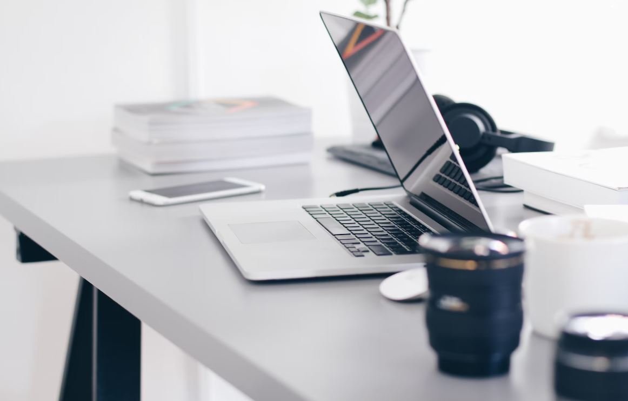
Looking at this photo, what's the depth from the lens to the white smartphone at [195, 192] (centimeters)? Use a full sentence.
The camera sees the white smartphone at [195, 192] at a depth of 145 centimeters.

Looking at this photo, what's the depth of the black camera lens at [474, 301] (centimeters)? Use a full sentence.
The camera sees the black camera lens at [474, 301] at a depth of 87 centimeters.

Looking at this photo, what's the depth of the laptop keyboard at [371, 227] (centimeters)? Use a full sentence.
The camera sees the laptop keyboard at [371, 227] at a depth of 123 centimeters.

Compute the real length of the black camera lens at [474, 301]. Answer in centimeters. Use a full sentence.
Tip to tip, the black camera lens at [474, 301] measures about 10 centimeters.

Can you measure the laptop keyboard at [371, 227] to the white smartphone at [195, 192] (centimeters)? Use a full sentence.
The laptop keyboard at [371, 227] and the white smartphone at [195, 192] sit about 30 centimeters from each other.

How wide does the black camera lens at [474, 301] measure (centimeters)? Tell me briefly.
The black camera lens at [474, 301] is roughly 7 centimeters across.

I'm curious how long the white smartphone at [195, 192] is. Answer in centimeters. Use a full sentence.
The actual length of the white smartphone at [195, 192] is close to 16 centimeters.

